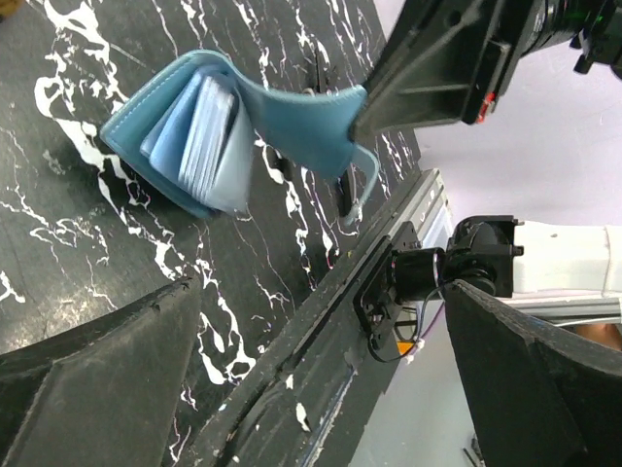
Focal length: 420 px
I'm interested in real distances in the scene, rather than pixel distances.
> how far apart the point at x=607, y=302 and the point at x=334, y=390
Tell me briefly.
roughly 538 mm
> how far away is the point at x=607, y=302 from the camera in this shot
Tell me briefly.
Its depth is about 660 mm.
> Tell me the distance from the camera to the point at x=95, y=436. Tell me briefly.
Its depth is about 84 mm.
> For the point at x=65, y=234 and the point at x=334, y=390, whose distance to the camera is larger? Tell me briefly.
The point at x=334, y=390 sits farther back.
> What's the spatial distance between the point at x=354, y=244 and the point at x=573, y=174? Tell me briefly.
Estimated: 410 mm.
